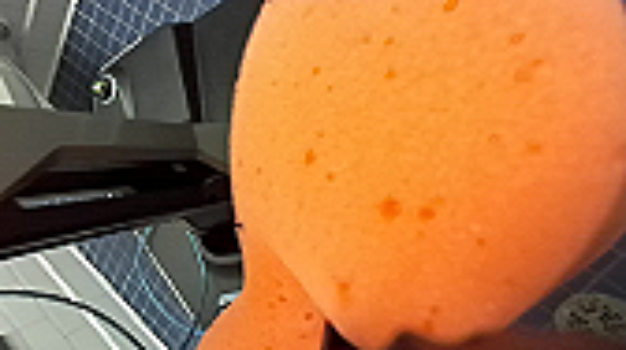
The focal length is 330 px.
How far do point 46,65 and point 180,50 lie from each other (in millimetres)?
864

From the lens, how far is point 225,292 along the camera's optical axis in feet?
1.61

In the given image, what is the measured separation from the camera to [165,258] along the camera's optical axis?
1.775 ft

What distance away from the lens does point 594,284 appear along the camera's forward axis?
59.1 cm

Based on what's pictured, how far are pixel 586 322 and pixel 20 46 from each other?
1.61 metres

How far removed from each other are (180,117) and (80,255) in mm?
845

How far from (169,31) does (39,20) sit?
78.5 centimetres

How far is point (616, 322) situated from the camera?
578mm

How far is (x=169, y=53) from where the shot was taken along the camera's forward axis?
0.55 metres

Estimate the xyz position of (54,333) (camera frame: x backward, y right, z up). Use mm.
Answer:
(-935, -724, -451)

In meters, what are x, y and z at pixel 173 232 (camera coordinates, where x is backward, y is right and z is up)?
(-0.533, -0.215, -0.090)

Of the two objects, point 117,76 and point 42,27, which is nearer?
point 117,76

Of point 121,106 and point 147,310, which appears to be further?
point 147,310

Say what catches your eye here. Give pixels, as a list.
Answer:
- orange sponge [419, 158]

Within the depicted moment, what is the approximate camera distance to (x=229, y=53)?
53.9 centimetres

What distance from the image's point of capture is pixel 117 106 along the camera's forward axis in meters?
0.60

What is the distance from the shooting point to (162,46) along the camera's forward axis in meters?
0.56
